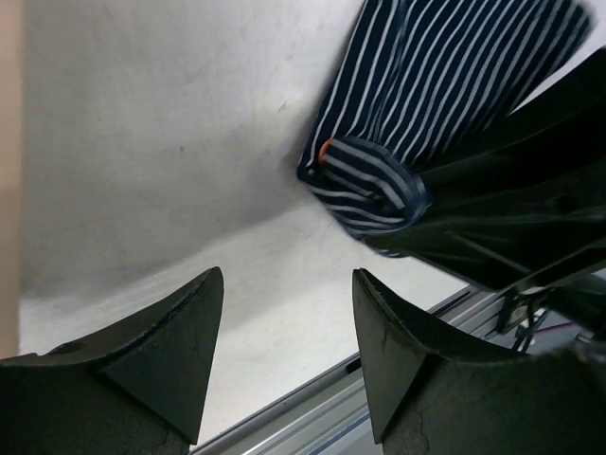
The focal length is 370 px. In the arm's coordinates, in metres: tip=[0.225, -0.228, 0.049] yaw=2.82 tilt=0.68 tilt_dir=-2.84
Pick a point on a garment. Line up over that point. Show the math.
Garment: at (432, 70)
Going straight down, the gripper lands at: (248, 236)
Gap right in the image ≈ 0.090 m
Gap up in the image ≈ 0.070 m
Image right, in the arm's axes = (cos(yaw), sin(yaw)) = (cos(2.82), sin(2.82)) = (-0.949, 0.316)
Image up, in the arm's axes = (-sin(yaw), cos(yaw)) = (-0.316, -0.949)
Move = gap right × image right + gap up × image up = 0.090 × (-0.949, 0.316) + 0.070 × (-0.316, -0.949) = (-0.108, -0.038) m
Target = tip + move = (0.225, -0.228) + (-0.108, -0.038) = (0.117, -0.266) m
Length of the move = √((-0.108)² + (-0.038)²) = 0.114 m
Lined up before the move (within 0.02 m)? 0.114 ≥ 0.02, so no
